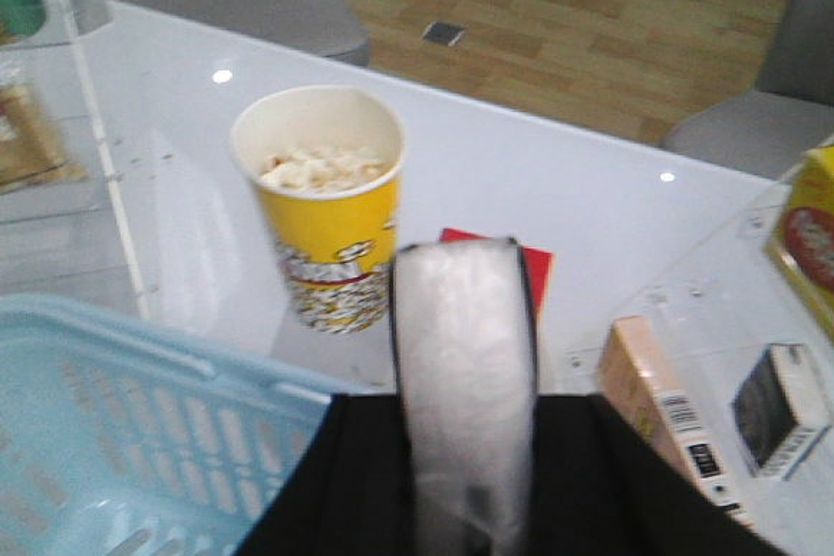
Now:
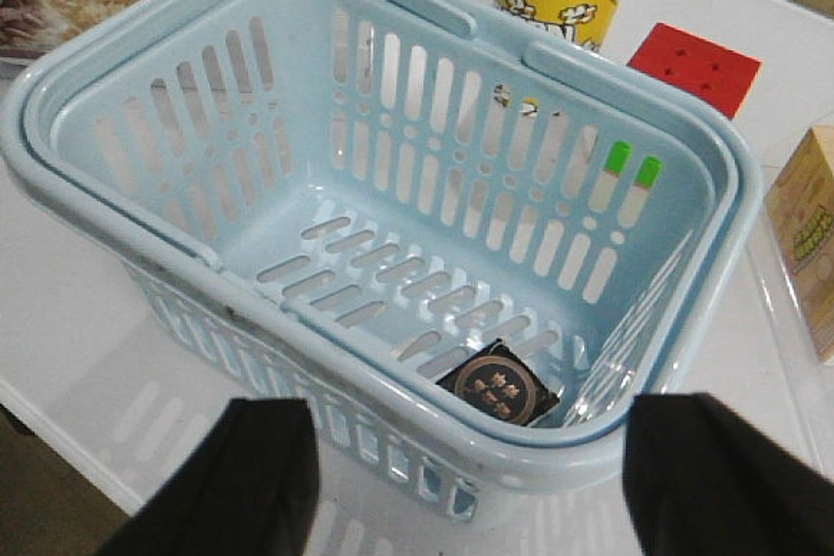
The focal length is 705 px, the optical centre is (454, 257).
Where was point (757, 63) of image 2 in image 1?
[547, 254]
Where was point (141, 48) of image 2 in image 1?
out of view
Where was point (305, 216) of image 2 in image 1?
[97, 540]
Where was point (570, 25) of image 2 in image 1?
[350, 261]
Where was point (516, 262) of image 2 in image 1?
hidden
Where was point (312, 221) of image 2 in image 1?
[106, 547]
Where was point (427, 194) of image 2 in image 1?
[226, 498]
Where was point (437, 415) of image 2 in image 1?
out of view
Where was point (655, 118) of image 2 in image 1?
hidden
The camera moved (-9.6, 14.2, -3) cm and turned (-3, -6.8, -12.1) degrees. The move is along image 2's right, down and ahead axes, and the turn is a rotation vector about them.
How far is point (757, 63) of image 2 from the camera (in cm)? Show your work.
Same point in image 1: (547, 254)
Lens distortion: small
With the camera's turn undone = (547, 254) rotated by (3, 6.8, 12.1) degrees = (636, 246)
Parallax in y = 246 - 63 = 183 px
Pixels from centre = 246 - 257 = -11 px
Depth = (focal length * move down - pixels from centre * move ahead) / parallax = (705 * 14.2 - (-11) * (-3)) / 183 = (10011 - 33) / 183 = 9978 / 183 = 54.5 cm
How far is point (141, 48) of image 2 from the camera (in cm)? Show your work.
Same point in image 1: out of view, so can't triangulate
Depth ~ 35.7 cm
